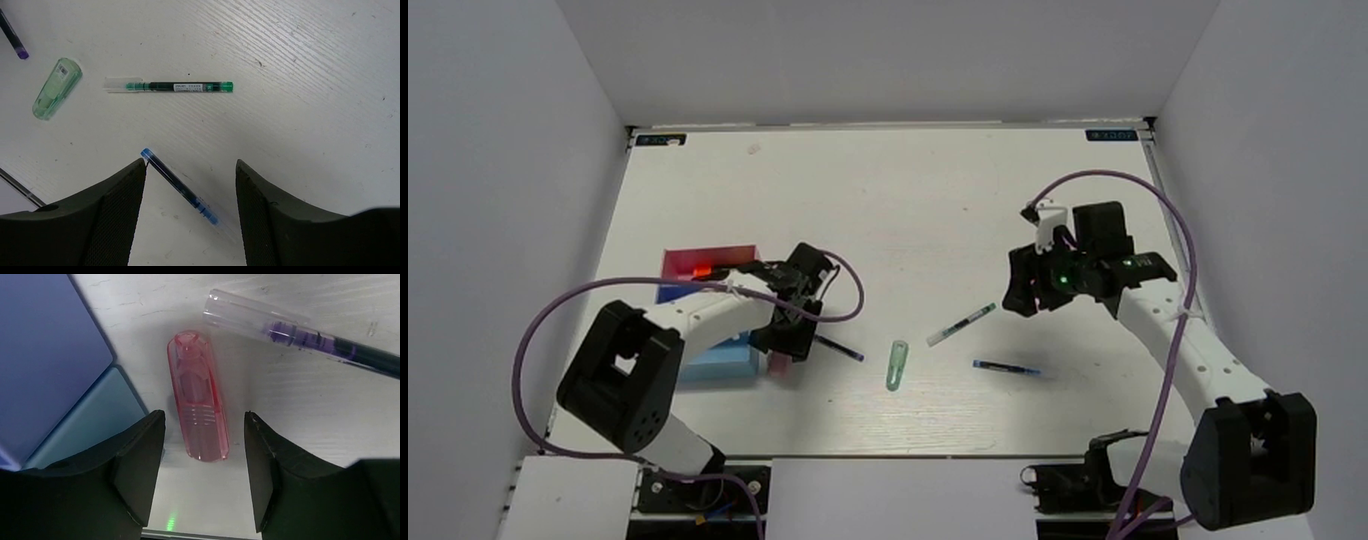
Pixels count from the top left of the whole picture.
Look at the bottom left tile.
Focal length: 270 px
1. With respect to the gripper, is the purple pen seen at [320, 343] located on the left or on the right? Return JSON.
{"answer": "right"}
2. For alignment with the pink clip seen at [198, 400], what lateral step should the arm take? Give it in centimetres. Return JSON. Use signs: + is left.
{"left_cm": 0.2}
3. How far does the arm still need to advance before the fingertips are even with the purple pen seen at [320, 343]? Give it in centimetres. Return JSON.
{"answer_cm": 0.6}
